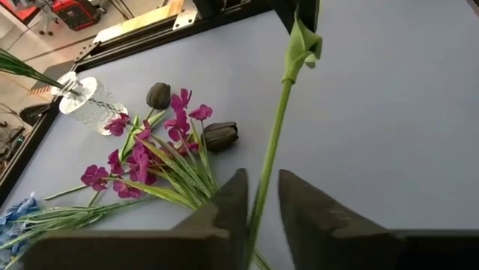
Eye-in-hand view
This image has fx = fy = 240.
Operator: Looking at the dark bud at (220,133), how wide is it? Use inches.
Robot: The width across the dark bud at (220,133) works out to 1.6 inches.
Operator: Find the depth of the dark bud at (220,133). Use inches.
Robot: Relative to the camera, the dark bud at (220,133) sits at a depth of 11.3 inches.
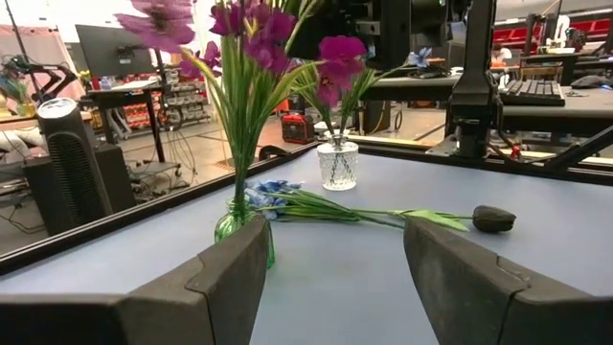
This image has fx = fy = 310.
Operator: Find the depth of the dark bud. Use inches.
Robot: Relative to the camera, the dark bud sits at a depth of 14.8 inches.
